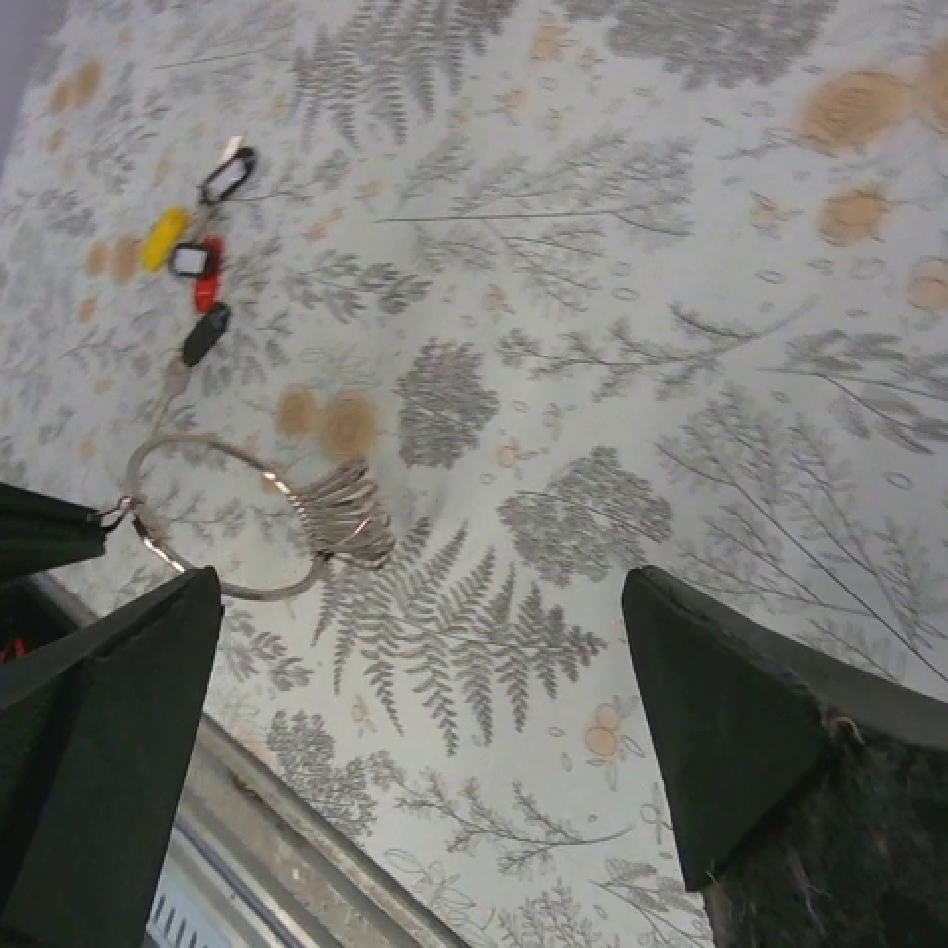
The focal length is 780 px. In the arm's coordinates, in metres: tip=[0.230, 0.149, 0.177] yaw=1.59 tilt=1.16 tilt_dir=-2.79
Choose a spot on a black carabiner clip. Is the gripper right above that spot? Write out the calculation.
Black carabiner clip: at (230, 176)
Spot straight below the gripper: (707, 597)
Error right in the image ≈ -0.269 m
Error up in the image ≈ 0.261 m
Image right, in the arm's axes = (cos(yaw), sin(yaw)) = (cos(1.59), sin(1.59)) = (-0.019, 1.000)
Image up, in the arm's axes = (-sin(yaw), cos(yaw)) = (-1.000, -0.019)
Move = error right × image right + error up × image up = -0.269 × (-0.019, 1.000) + 0.261 × (-1.000, -0.019) = (-0.256, -0.274) m
Target = tip + move = (0.230, 0.149) + (-0.256, -0.274) = (-0.026, -0.125) m
Length of the move = √((-0.256)² + (-0.274)²) = 0.375 m
Lined up (within 0.02 m)? 0.375 ≥ 0.02, so no
